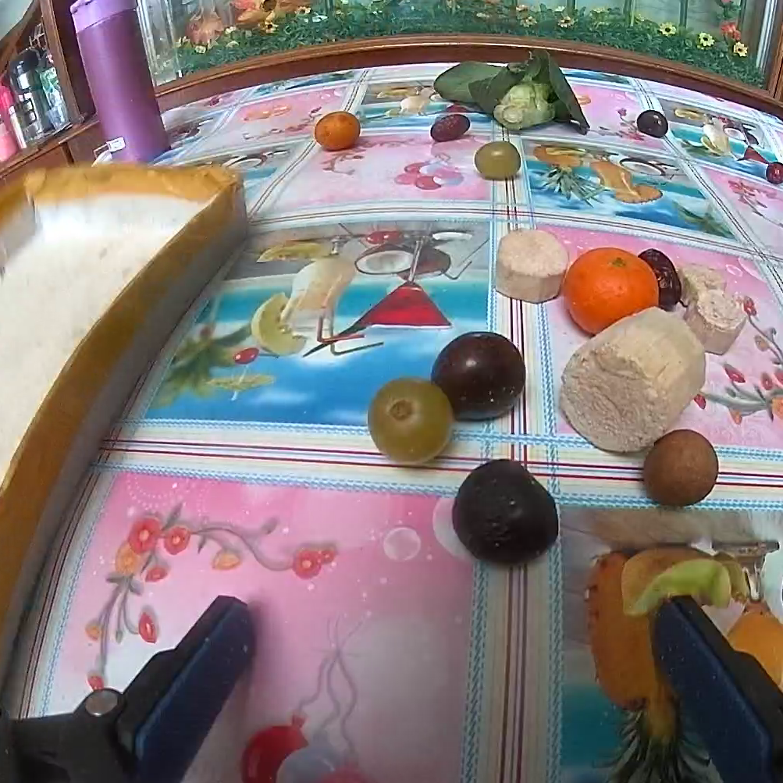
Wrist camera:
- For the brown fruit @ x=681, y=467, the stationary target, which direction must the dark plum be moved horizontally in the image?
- Right
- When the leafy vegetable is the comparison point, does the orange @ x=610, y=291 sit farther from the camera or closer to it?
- Closer
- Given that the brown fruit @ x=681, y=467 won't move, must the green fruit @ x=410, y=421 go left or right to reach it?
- Right
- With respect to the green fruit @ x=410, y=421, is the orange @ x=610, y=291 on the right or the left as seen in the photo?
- Right
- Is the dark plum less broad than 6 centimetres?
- Yes
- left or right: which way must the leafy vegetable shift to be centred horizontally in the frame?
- Left
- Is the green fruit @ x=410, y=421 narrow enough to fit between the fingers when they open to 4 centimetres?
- Yes
